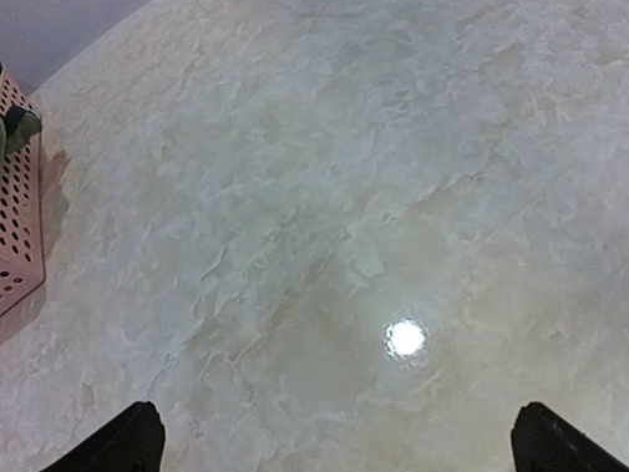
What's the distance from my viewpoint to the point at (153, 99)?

about 0.382 m

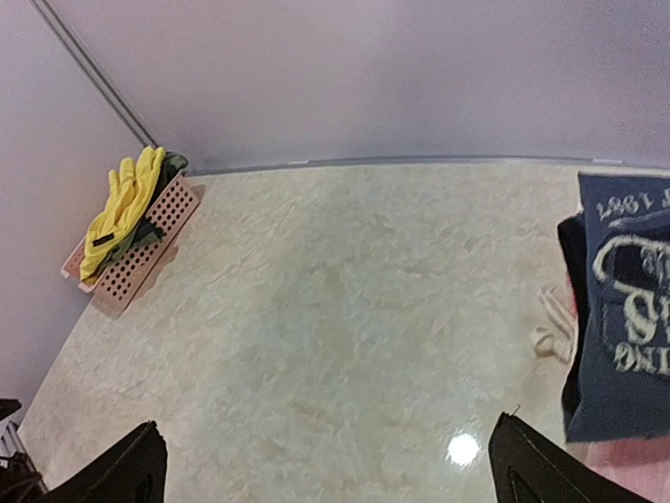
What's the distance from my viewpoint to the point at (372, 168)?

about 0.597 m

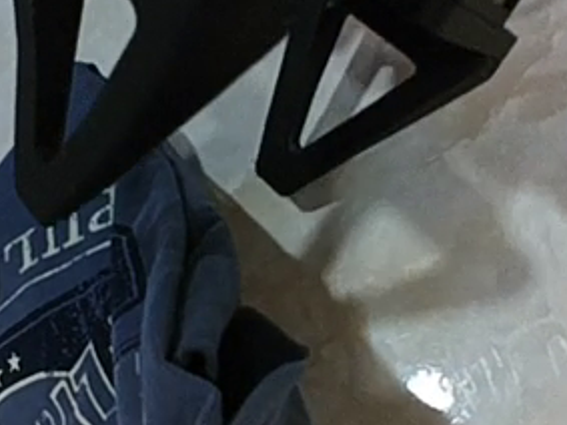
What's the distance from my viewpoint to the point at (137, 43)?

about 0.102 m

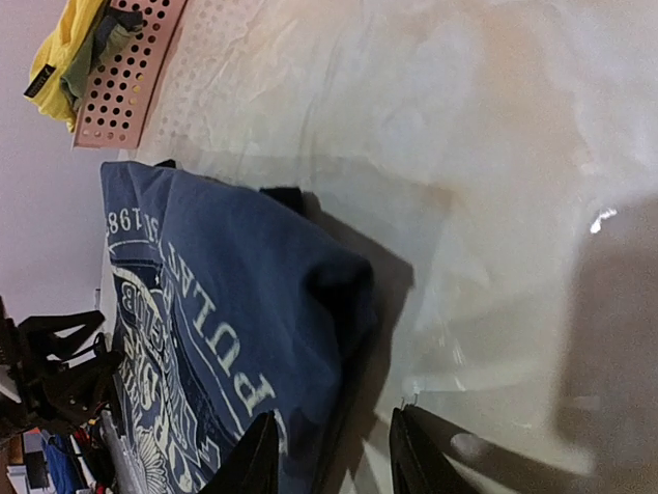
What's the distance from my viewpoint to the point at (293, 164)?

about 0.141 m

